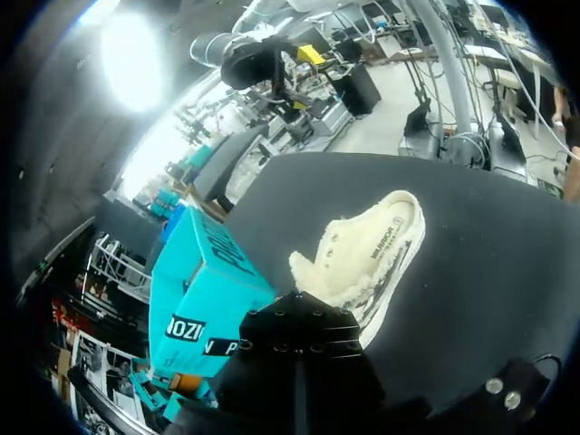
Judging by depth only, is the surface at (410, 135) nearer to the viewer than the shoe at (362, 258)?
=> no
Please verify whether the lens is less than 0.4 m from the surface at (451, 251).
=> yes
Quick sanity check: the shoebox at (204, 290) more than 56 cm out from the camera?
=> no
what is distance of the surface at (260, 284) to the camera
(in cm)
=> around 33.5 cm
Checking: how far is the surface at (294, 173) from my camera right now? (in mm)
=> around 545 mm
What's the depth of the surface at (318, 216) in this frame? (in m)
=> around 0.390 m
